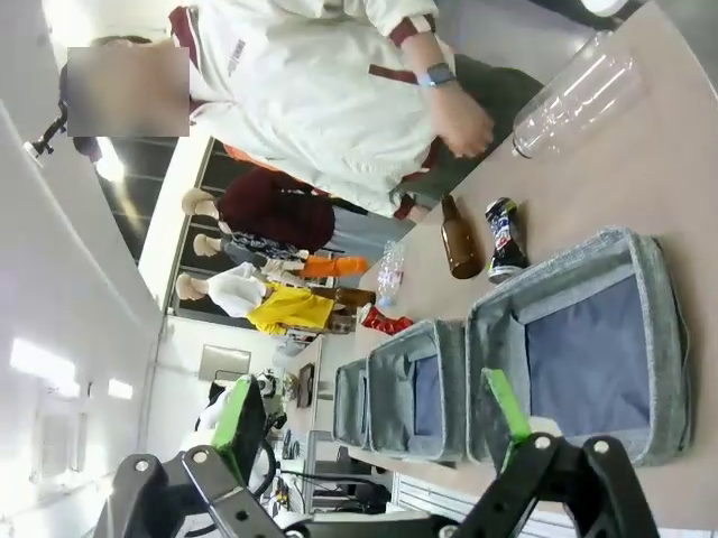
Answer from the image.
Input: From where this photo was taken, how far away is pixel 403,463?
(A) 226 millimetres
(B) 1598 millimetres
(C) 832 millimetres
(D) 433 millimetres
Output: (C) 832 millimetres
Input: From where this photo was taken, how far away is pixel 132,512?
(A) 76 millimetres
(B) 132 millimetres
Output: (A) 76 millimetres
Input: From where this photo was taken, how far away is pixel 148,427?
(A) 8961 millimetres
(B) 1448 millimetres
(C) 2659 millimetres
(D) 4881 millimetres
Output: (D) 4881 millimetres
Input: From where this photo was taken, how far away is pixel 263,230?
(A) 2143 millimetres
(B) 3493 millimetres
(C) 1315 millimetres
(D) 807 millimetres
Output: (A) 2143 millimetres
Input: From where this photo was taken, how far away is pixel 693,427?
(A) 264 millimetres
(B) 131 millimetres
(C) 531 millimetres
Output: (A) 264 millimetres
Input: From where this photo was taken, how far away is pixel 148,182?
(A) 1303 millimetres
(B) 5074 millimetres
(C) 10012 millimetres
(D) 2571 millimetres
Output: (B) 5074 millimetres
